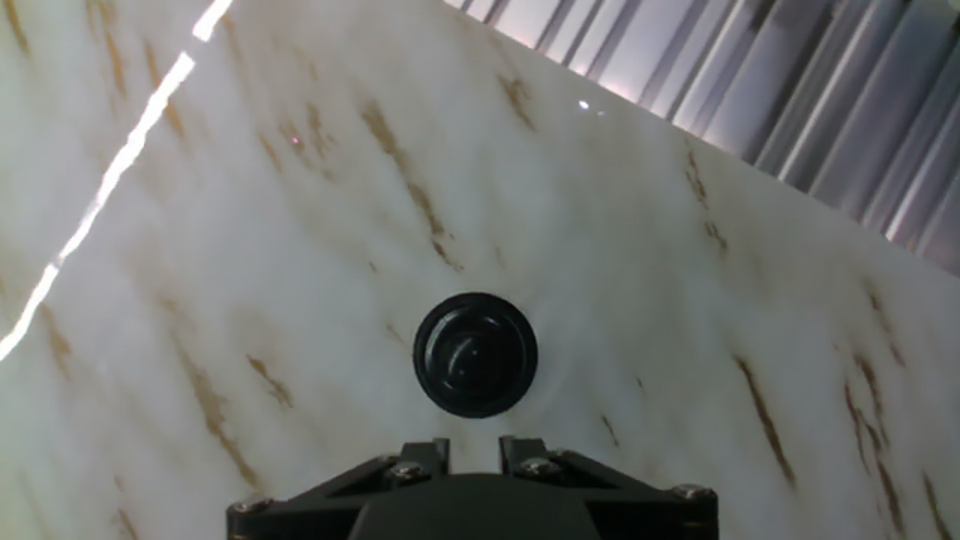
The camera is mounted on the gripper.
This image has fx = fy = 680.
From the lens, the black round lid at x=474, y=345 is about 12.3 inches away.
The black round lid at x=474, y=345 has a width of 2.4 inches.
